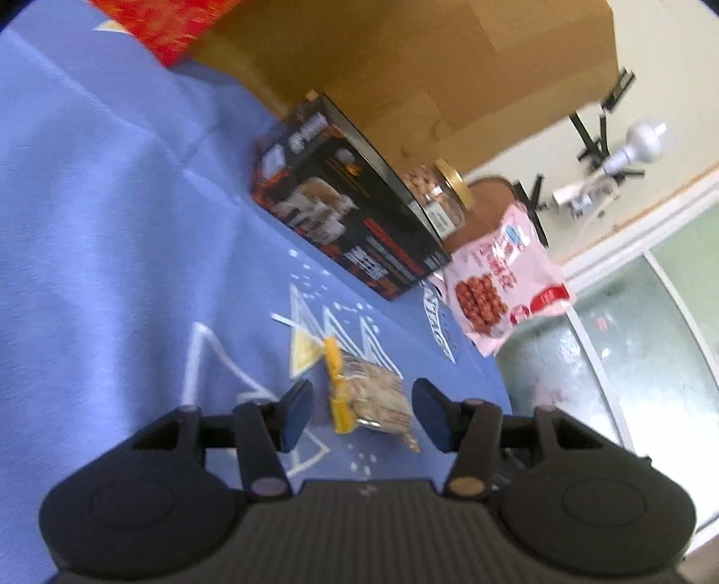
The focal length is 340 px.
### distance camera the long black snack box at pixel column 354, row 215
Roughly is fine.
271 mm

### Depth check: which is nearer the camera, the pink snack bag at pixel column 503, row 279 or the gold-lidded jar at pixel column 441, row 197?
the gold-lidded jar

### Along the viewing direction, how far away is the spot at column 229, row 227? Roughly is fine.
186 mm

